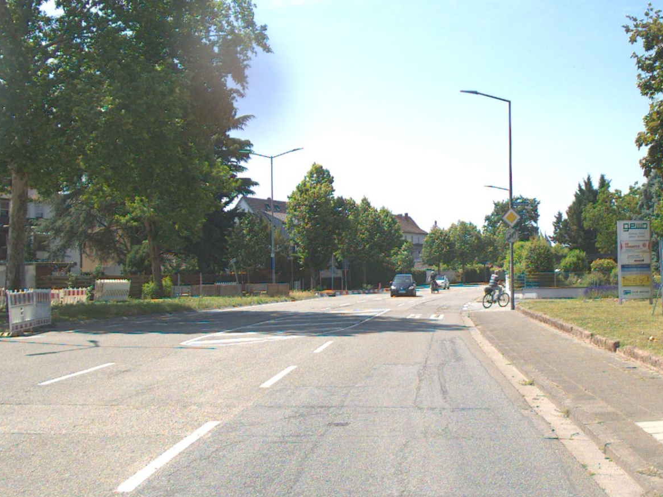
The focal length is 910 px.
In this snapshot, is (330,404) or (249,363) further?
(249,363)

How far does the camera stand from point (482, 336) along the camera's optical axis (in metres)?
24.2

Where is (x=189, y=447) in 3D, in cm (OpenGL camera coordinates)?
(-126, -169, -826)

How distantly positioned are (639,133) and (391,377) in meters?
7.59

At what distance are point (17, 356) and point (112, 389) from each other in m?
5.90

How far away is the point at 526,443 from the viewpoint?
8.23 metres

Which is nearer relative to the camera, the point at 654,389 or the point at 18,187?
the point at 654,389

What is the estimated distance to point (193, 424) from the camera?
9.41m

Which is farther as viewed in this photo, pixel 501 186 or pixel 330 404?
pixel 501 186

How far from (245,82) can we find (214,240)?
1817 inches

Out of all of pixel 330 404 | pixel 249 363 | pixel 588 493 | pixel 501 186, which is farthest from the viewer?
pixel 501 186

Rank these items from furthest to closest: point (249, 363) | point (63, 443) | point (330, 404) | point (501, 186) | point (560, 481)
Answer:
point (501, 186) > point (249, 363) > point (330, 404) > point (63, 443) > point (560, 481)

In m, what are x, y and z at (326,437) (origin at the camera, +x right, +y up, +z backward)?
(-0.04, -1.72, -8.71)

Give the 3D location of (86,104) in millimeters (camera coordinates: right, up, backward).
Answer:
(-7332, 4124, -28461)

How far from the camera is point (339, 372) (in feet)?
47.6

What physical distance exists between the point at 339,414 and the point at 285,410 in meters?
0.71

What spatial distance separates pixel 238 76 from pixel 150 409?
75.4 feet

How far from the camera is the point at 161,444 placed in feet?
27.3

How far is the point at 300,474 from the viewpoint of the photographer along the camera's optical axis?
7042 millimetres

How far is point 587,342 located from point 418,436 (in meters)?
10.9

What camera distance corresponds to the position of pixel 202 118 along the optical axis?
108ft

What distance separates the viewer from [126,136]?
94.9 feet

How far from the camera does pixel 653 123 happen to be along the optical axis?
14.9 metres
